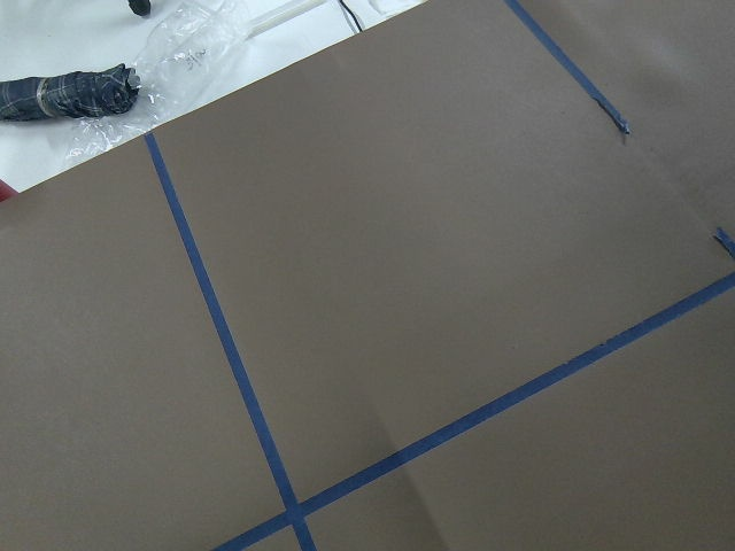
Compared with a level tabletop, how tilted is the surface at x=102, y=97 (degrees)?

40

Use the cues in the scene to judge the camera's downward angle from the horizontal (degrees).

67

